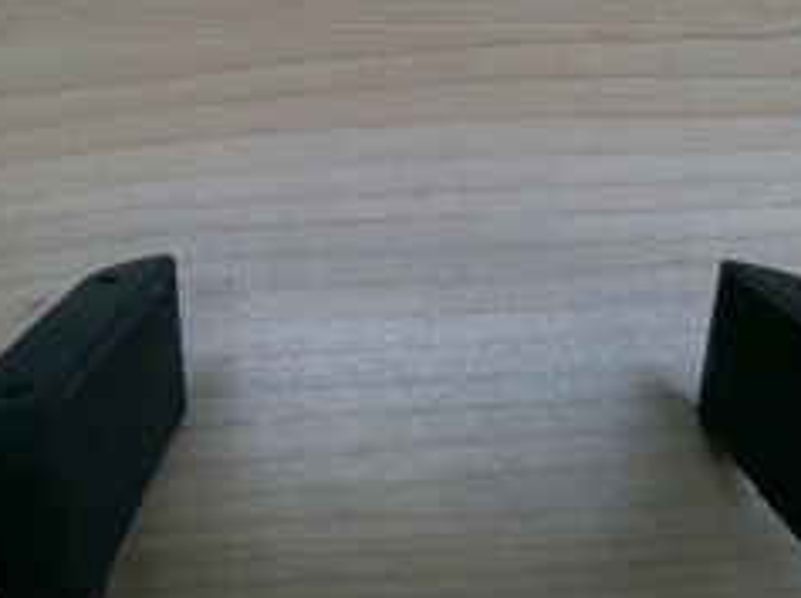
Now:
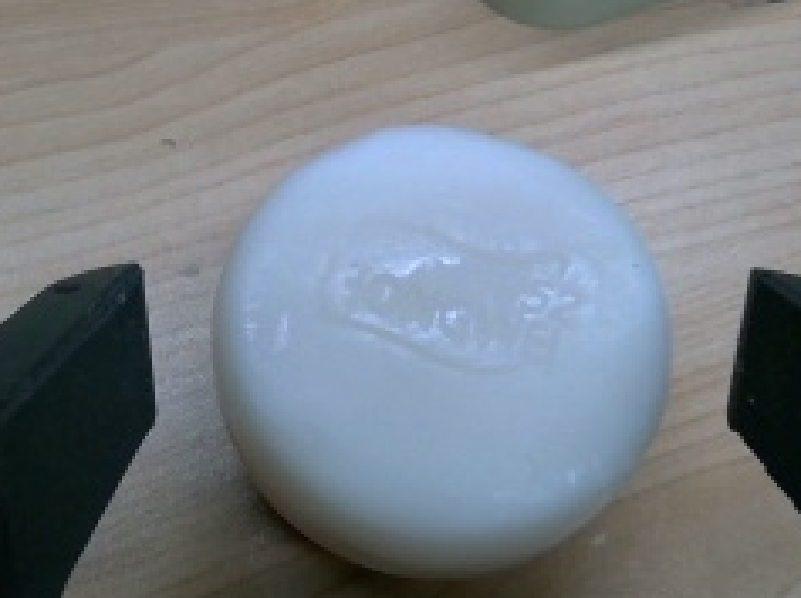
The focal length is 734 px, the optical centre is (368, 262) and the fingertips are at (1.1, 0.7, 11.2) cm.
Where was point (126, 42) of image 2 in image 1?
[790, 7]
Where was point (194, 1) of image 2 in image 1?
out of view
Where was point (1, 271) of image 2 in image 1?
[697, 237]
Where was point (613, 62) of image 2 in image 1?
out of view
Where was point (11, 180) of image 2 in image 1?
[691, 137]
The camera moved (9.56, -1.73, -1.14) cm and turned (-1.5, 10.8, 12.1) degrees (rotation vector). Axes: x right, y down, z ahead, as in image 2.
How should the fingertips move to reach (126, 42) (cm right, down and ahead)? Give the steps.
In image 1: (790, 7)
Lens distortion: small
With the camera's turn undone = (790, 7) rotated by (1.5, -10.8, -12.1) degrees = (568, -58)
Disparity in x = 568 - 126 = 442 px
Pixels from centre = 568 - 368 = 200 px
Depth = (focal length * move right - pixels from centre * move ahead) / disparity = (734 * 9.56 - 200 * (-1.14)) / 442 = (7017.04 - (-228)) / 442 = 7245.04 / 442 = 16.4 cm
Right of the camera = (x - centre x) * depth / focal length = (126 - 368) * 16.4 / 734 = -5.4 cm
Down from the camera = (y - centre y) * depth / focal length = (42 - 262) * 16.4 / 734 = -4.9 cm
Offset = (right, down, depth) - fingertips = (-5.4, -4.9, 16.4) - (1.1, 0.7, 11.2) = (-6.5, -5.6, 5.2) cm
Between the fingers? no
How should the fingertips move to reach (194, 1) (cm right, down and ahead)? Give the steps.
In image 1: out of view, so can't triangulate
Estimated depth ~ 16.9 cm
Right of the camera = (x - centre x) * depth / focal length = (194 - 368) * 16.9 / 734 = -4.0 cm
Down from the camera = (y - centre y) * depth / focal length = (1 - 262) * 16.9 / 734 = -6.0 cm
Offset = (right, down, depth) - fingertips = (-4.0, -6.0, 16.9) - (1.1, 0.7, 11.2) = (-5.1, -6.7, 5.7) cm
Between the fingers? no
